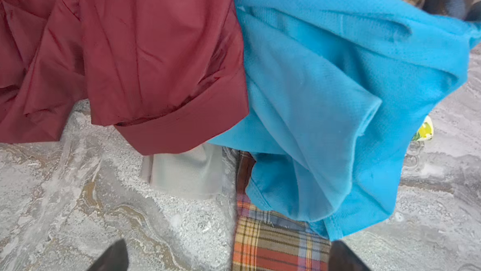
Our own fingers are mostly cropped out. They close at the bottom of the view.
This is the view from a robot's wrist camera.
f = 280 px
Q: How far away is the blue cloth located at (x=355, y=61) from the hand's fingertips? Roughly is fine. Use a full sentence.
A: From the fingertips, the distance to the blue cloth located at (x=355, y=61) comes to 110 mm.
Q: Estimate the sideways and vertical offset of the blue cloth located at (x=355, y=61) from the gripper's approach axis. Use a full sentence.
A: The in-plane displacement from the gripper axis to the blue cloth located at (x=355, y=61) amounts to 69 mm right and 39 mm up.
